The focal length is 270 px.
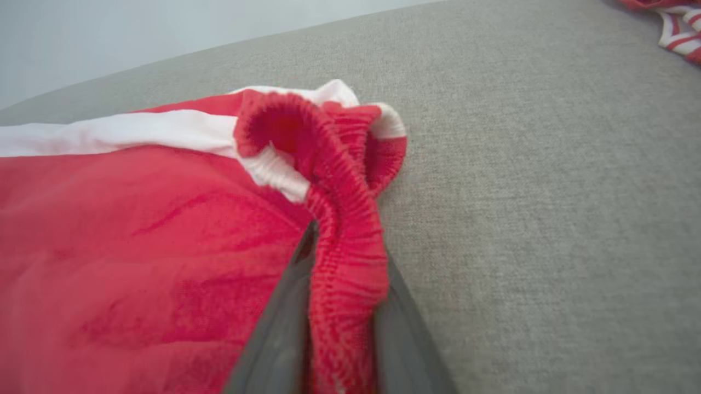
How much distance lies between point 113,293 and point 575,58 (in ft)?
0.84

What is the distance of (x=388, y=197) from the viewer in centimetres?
11.9

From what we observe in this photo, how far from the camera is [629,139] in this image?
11.2 centimetres

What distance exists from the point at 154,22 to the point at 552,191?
623 mm

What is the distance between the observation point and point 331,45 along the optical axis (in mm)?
229

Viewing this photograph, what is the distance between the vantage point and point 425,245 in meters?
0.10

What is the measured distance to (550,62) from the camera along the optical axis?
0.15 m

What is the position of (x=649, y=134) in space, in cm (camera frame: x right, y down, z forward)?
(13.2, -3.7, 11.1)

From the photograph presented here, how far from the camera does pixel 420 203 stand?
11.5 centimetres

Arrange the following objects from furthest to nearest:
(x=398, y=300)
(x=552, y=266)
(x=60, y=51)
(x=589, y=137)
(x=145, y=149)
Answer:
(x=60, y=51) → (x=145, y=149) → (x=589, y=137) → (x=552, y=266) → (x=398, y=300)

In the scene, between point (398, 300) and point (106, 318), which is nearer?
point (398, 300)

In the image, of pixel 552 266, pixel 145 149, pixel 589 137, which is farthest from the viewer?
pixel 145 149

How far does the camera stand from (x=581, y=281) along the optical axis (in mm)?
87

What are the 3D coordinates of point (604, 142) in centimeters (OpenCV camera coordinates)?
(11.1, -3.3, 11.3)

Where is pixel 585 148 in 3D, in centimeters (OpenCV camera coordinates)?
(10.2, -3.0, 11.4)

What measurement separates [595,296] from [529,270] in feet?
0.07

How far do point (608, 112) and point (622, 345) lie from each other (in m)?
0.11

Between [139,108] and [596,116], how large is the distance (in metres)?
0.31

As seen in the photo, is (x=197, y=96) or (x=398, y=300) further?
(x=197, y=96)

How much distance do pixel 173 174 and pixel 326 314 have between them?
4.35 inches

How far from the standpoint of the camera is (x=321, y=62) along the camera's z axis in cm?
21.0

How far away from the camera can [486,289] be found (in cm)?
9.2

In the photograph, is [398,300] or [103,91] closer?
[398,300]
